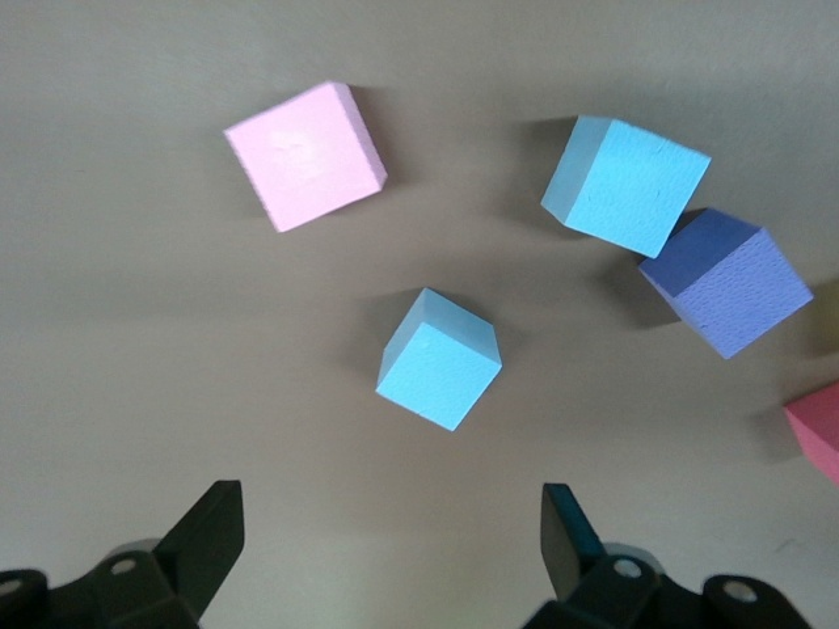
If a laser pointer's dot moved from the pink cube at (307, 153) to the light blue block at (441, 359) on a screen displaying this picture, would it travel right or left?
right
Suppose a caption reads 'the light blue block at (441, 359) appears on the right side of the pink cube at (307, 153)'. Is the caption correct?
yes
